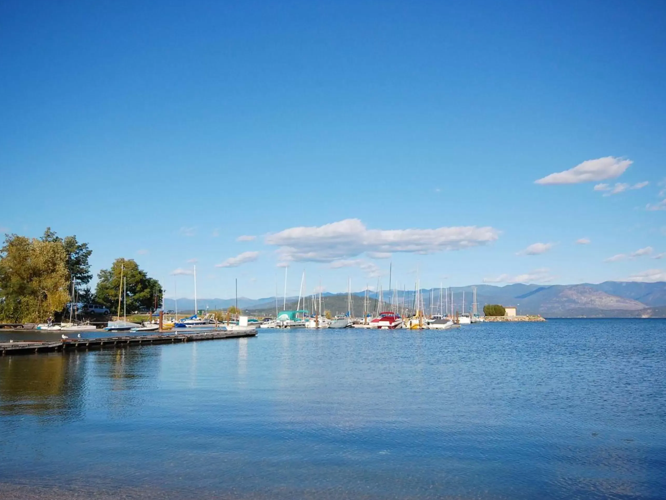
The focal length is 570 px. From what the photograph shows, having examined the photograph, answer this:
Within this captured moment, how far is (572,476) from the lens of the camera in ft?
46.0

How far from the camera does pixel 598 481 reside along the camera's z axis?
13710mm

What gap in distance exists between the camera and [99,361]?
41603 millimetres

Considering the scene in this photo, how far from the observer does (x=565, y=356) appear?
52.4 meters

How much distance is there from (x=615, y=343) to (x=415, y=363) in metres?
42.9

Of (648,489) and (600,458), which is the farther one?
(600,458)

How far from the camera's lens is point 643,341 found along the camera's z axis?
80.9m

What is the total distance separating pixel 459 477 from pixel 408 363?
29.8m

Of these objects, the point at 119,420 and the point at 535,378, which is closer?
the point at 119,420

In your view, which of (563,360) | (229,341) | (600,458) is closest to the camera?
(600,458)

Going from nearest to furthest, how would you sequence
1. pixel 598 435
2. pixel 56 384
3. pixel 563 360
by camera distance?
1. pixel 598 435
2. pixel 56 384
3. pixel 563 360

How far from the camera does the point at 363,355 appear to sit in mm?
51175

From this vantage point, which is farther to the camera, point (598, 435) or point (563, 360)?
point (563, 360)

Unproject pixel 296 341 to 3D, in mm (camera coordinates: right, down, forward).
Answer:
(-5084, 12541, 78494)

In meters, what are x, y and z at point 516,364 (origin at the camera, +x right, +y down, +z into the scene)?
(13.70, 8.57, 43.10)

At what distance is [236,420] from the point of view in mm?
19517

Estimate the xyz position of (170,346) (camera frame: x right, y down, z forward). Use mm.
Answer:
(-18495, 10950, 64646)

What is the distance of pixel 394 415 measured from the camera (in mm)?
21112

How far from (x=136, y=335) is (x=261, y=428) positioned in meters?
61.7

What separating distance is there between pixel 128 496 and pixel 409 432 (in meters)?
9.39

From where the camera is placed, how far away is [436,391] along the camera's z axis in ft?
91.1

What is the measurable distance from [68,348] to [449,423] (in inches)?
1651

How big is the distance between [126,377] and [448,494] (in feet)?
80.7
